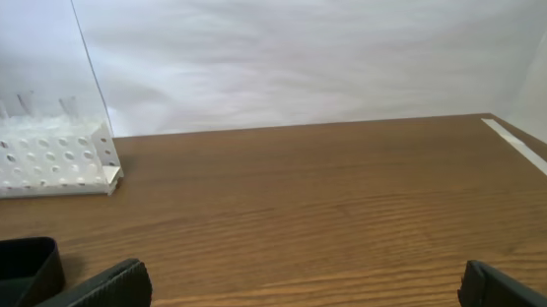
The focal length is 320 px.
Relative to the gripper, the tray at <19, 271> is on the left.
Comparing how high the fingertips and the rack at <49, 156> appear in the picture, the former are lower.
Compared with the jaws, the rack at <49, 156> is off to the left.
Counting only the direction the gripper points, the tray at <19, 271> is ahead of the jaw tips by 0.12 metres.
